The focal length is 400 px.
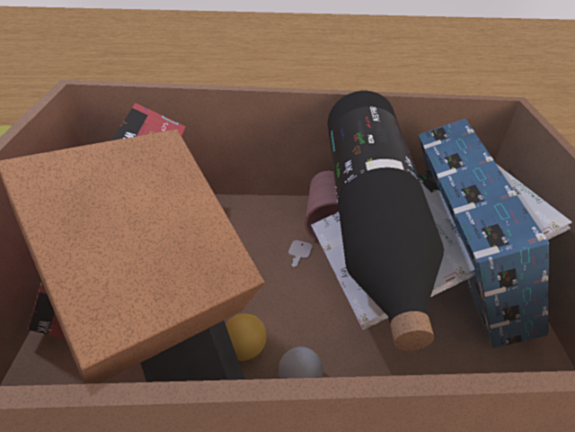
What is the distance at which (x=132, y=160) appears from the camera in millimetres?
296

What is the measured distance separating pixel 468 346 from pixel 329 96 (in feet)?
1.123

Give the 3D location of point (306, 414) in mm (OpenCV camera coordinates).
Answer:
(11, 115, 232)

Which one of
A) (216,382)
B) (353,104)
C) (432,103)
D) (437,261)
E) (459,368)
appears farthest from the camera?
(432,103)

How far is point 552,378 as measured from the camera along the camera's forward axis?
0.736 ft

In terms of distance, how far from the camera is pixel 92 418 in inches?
9.03

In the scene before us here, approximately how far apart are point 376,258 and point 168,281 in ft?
0.519

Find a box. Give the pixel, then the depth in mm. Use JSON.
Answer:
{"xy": [491, 235], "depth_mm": 341}

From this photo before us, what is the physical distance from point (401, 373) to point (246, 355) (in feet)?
0.520

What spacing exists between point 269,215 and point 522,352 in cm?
36.2

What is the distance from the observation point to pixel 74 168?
278 millimetres

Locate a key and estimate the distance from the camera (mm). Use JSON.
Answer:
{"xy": [299, 251], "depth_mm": 527}

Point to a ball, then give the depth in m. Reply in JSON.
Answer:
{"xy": [300, 364], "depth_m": 0.367}

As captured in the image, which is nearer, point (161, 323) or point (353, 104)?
point (161, 323)

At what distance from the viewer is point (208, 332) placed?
327mm

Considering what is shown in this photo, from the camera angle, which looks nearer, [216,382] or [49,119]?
[216,382]

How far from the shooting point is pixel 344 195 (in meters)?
0.384

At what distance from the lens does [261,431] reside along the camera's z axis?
0.247 metres

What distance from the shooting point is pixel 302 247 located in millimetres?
533

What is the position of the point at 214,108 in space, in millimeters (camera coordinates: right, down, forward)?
(-93, -139, 527)
